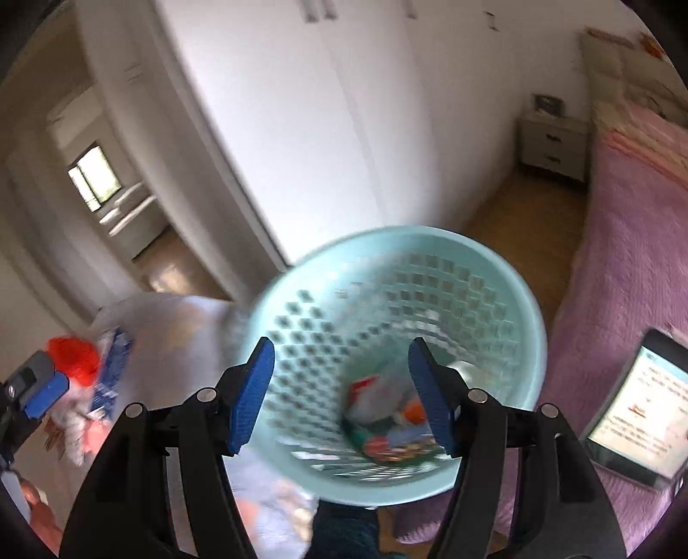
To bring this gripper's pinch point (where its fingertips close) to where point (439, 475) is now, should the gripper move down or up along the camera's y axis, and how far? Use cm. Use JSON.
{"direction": "down", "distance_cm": 8.0}

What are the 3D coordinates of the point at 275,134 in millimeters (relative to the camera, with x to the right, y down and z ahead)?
(-147, -313, 499)

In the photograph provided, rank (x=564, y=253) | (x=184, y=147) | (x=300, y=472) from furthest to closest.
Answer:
(x=564, y=253) → (x=184, y=147) → (x=300, y=472)

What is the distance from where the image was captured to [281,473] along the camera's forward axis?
14.6cm

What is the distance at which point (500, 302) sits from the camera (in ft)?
0.70

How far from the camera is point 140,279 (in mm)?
2069

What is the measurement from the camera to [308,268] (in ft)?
0.99

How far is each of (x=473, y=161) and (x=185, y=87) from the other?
123.3cm

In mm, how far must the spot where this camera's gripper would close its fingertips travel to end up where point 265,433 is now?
112

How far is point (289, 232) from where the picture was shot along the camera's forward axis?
2.049 ft

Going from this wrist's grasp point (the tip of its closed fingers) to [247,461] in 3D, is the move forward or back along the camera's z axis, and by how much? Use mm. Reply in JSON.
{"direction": "forward", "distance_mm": 50}

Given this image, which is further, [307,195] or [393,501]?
[307,195]

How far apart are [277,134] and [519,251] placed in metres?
1.17

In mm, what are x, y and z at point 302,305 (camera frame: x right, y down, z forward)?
(-48, 31, 310)

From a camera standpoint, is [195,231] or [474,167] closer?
[195,231]

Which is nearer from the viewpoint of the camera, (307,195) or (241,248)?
(307,195)

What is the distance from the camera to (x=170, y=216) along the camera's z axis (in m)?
0.90

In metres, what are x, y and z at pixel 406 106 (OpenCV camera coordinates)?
(0.204, -0.562, 0.712)

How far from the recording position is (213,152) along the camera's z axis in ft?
1.54

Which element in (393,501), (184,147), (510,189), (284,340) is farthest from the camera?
(510,189)

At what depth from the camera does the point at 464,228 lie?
50.91 inches

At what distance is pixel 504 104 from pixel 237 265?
1807 mm

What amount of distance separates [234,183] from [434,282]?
465 millimetres

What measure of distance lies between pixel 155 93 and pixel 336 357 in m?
1.11

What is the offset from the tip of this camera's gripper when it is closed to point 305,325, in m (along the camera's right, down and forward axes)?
(-0.047, 0.020, 0.188)

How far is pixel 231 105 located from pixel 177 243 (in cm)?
279.6

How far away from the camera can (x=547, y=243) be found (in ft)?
3.43
